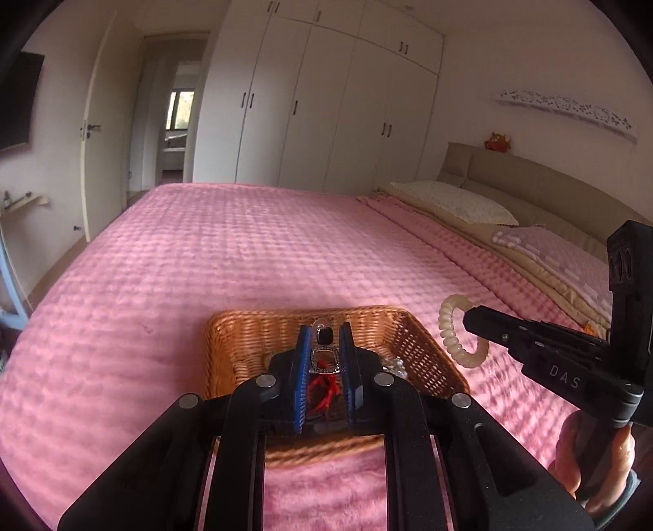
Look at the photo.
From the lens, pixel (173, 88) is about 2.530 m away.
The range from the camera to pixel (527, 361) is 0.101 m.
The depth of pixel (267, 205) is 0.932 m.
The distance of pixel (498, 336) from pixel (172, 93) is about 4.626 m.
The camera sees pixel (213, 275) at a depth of 0.443 m.
